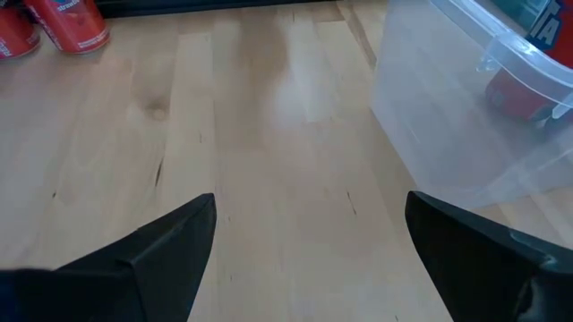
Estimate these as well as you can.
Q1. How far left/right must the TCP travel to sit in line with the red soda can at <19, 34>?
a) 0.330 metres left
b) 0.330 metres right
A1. a

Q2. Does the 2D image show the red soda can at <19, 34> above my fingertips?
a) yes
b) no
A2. a

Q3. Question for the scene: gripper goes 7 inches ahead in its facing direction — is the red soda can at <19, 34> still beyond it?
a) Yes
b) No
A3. a

